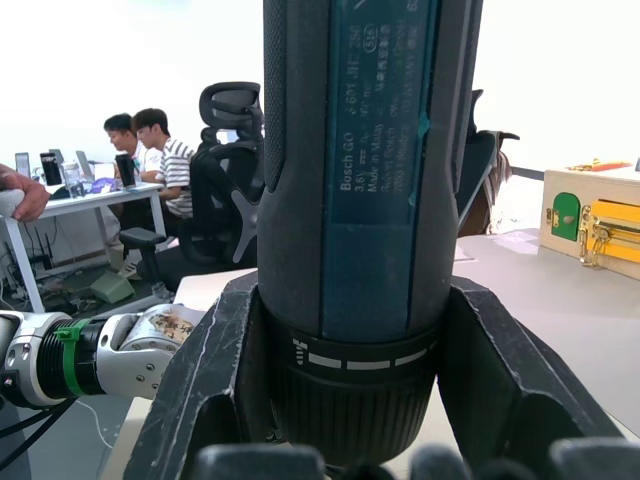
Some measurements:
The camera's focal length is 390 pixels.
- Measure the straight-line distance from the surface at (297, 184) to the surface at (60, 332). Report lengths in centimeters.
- Roughly 29.9 centimeters in a straight line.
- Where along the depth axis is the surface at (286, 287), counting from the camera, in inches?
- Roughly 2.7 inches.
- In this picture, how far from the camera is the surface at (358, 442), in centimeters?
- 7.7 centimeters or so.
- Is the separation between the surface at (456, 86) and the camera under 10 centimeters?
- Yes.
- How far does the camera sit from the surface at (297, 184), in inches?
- That's 2.5 inches.
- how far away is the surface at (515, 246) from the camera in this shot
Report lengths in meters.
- It's roughly 0.678 meters from the lens.
